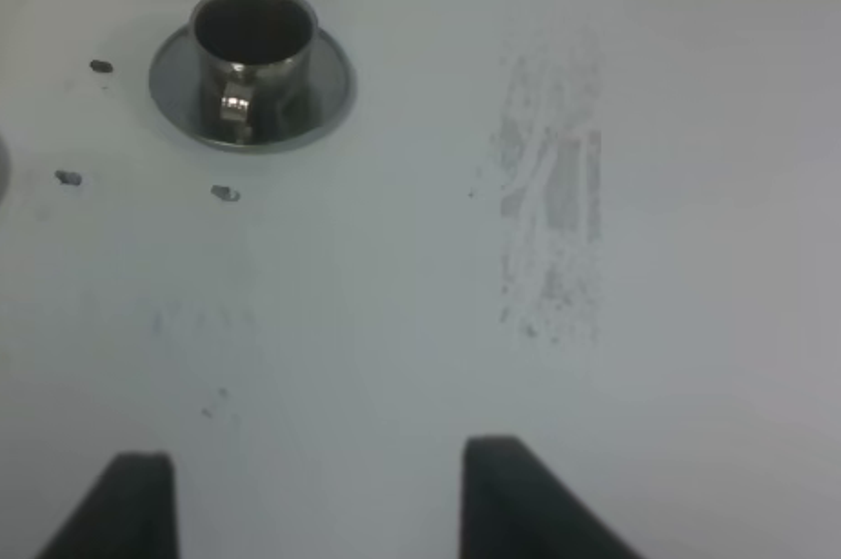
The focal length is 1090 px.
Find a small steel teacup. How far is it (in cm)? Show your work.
Position in the image: (253, 31)
Endpoints: (202, 67), (316, 38)
Span in pixels = sqrt((316 - 202)**2 + (67 - 38)**2) = 118 px
Actual span ~ 5.4 cm
Distance from the camera = focal length * actual span / span in pixels = 1090 * 5.4 / 118 = 49.9 cm
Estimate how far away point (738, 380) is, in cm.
42.1
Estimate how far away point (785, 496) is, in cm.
39.0
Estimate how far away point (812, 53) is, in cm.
54.1
